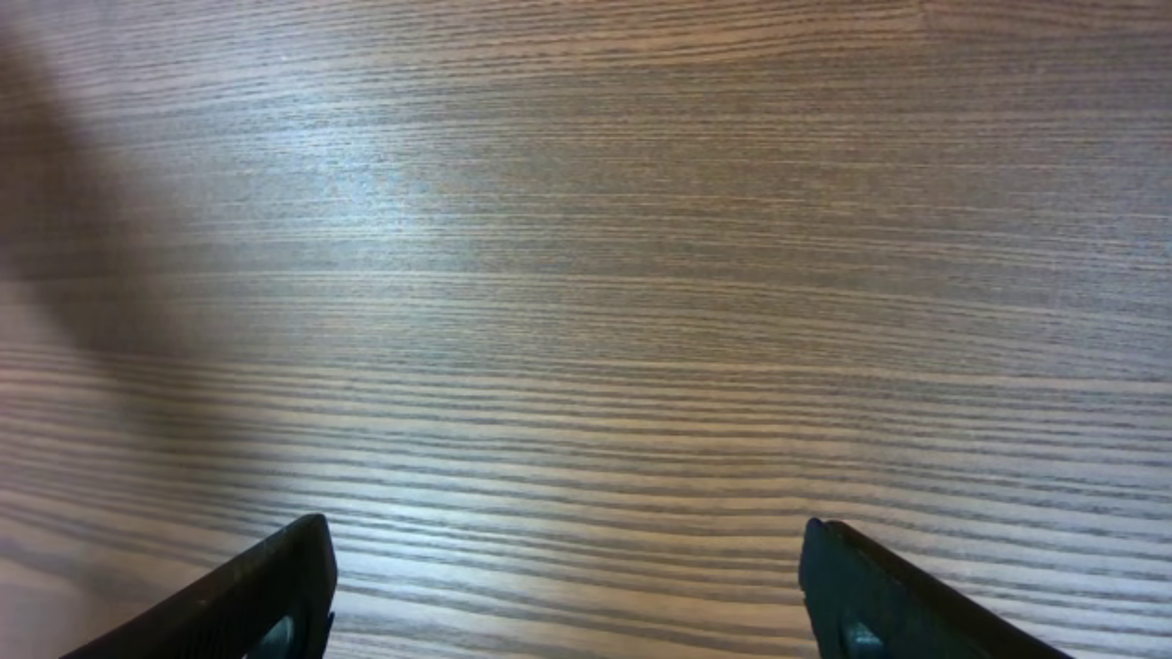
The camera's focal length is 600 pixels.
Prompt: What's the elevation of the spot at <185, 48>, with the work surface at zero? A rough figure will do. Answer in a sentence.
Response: Measured up from the work surface, the spot at <185, 48> is at 0 cm.

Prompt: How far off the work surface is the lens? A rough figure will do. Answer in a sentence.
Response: The camera is 25 cm above the work surface.

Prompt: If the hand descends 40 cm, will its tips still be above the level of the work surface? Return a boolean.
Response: False

